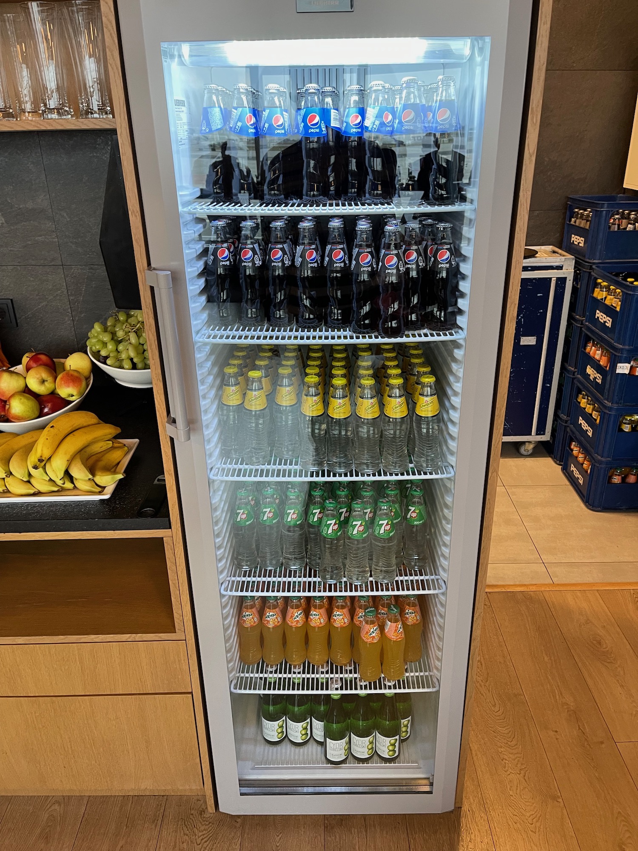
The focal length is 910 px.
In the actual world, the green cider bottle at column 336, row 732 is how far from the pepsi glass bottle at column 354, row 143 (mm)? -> 1298 mm
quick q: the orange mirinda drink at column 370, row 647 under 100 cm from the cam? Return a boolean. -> false
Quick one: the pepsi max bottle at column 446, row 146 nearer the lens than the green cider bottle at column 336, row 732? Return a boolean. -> true
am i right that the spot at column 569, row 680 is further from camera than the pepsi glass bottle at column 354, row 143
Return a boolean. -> true
